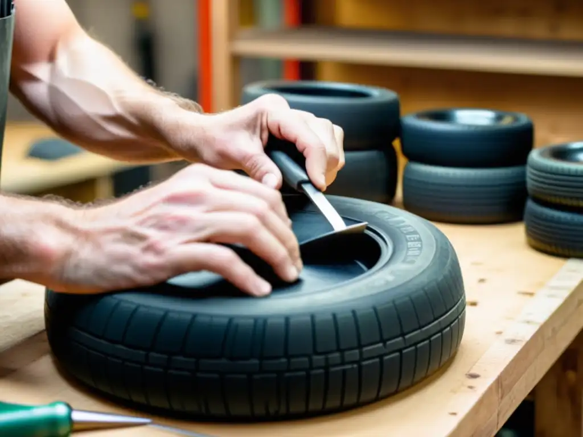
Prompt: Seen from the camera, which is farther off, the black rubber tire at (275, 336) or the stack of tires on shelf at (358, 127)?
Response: The stack of tires on shelf.

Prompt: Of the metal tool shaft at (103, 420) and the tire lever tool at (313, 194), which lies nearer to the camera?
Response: The metal tool shaft.

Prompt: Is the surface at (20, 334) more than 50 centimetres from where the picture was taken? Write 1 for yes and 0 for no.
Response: 1

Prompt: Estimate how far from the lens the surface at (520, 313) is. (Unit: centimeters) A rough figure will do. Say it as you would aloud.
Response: One hundred thirteen centimetres.

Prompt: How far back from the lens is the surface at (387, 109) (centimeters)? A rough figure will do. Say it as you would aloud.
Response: One hundred forty-nine centimetres.

